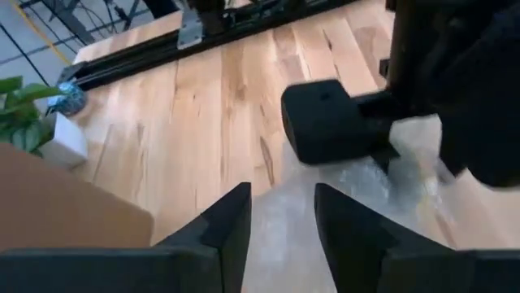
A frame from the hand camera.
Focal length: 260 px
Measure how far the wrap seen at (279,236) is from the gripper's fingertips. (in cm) 18.2cm
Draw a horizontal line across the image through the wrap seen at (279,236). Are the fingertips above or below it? above
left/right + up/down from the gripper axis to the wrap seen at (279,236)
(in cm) 0.8cm right, then 12.4cm down
